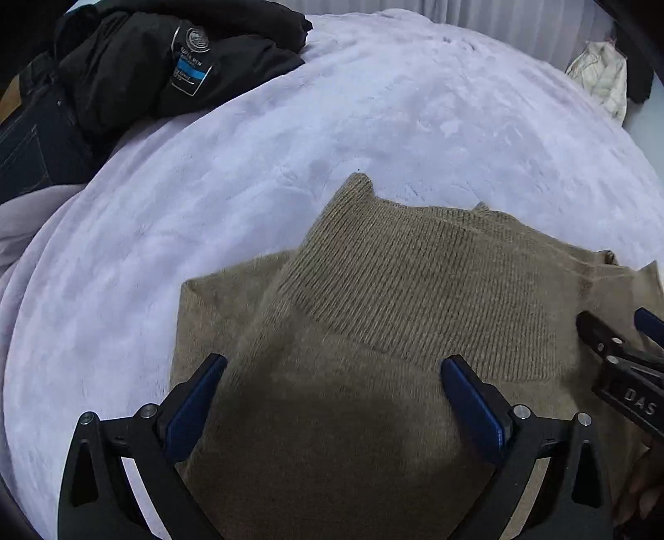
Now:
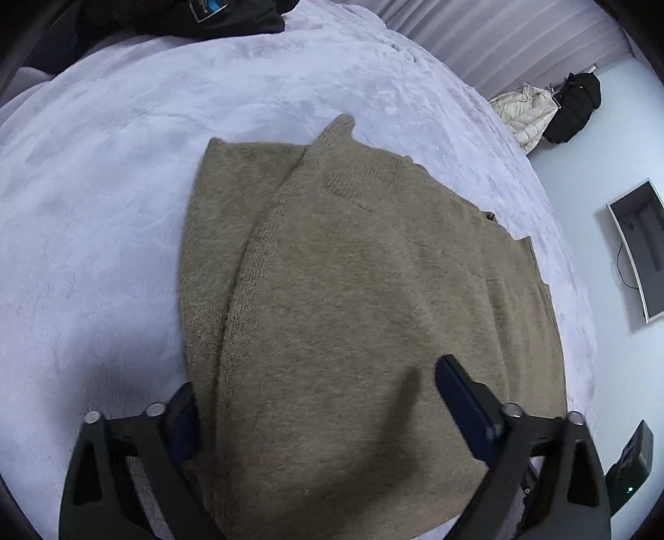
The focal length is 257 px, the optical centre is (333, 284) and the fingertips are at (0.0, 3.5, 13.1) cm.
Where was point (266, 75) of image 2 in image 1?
[274, 135]
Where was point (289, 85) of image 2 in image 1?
[300, 141]
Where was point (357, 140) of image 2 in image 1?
[393, 201]
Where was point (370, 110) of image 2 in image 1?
[417, 138]
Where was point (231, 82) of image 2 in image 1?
[232, 163]
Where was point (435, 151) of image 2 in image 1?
[525, 173]
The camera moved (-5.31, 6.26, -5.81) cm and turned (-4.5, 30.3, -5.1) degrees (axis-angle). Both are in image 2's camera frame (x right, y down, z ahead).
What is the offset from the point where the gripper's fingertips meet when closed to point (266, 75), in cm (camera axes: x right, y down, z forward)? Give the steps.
Match in image 1: (274, 135)
Lens distortion: too large to triangulate
Estimated depth ~ 18.3 cm
Right of the camera ~ -6.6 cm
Down from the camera ~ -20.3 cm
From the fingertips = (right, down, depth) - fingertips = (-6.6, -20.3, 18.3) - (0.0, 3.5, 13.1) = (-6.6, -23.8, 5.2) cm
Is that point where the fingertips would close? no
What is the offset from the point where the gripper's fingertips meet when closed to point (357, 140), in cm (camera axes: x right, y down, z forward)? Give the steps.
Match in image 1: (393, 201)
Lens distortion: large, but it mostly cancels out here
With the camera's turn undone = (393, 201) rotated by (4.5, -30.3, 5.1) degrees = (262, 176)
Parallax in x = 262 - 357 = -95 px
Pixels from centre = 262 - 333 = -71 px
Depth = (focal length * move right - pixels from centre * move ahead) / parallax = (257 * (-5.31) - (-71) * (-5.81)) / (-95) = (-1364.67 - 412.51) / (-95) = -1777.18 / (-95) = 18.7 cm
Right of the camera ~ 1.9 cm
Down from the camera ~ -11.9 cm
From the fingertips = (right, down, depth) - fingertips = (1.9, -11.9, 18.7) - (0.0, 3.5, 13.1) = (1.9, -15.4, 5.6) cm
Is that point where the fingertips would close? no
